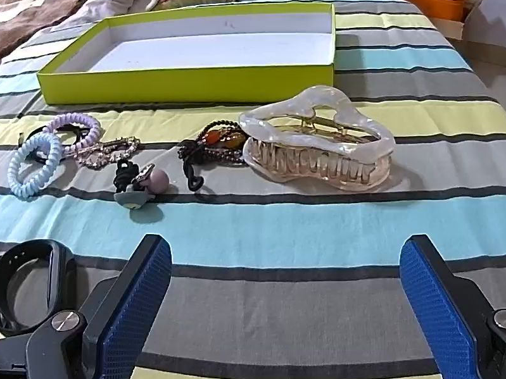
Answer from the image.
> How far does the camera sit from the yellow-green box?
(A) 0.386m (B) 0.251m (C) 0.594m
A
> How much does the sparkly hairpin measure along its longest side?
(A) 0.043m (B) 0.088m (C) 0.021m (D) 0.180m
B
> Let's figure out how wide the sparkly hairpin is.
(A) 0.107m (B) 0.208m (C) 0.055m (D) 0.403m
C
